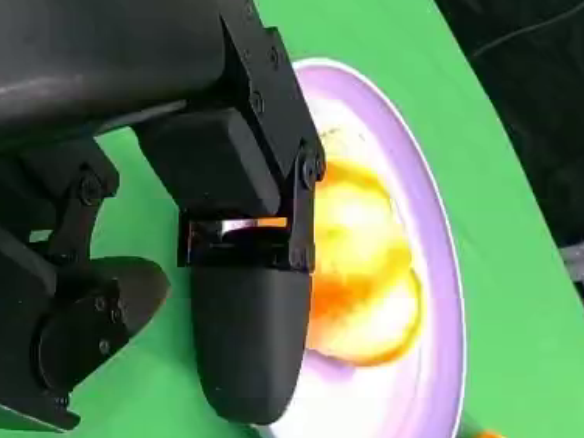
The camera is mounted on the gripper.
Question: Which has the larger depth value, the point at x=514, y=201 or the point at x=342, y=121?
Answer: the point at x=514, y=201

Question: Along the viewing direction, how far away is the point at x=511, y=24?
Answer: 815 mm

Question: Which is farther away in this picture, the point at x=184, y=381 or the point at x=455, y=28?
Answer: the point at x=455, y=28

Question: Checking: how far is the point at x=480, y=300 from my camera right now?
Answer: 428 mm

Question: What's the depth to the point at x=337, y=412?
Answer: 262 mm

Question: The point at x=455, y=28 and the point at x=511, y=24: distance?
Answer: 68 mm

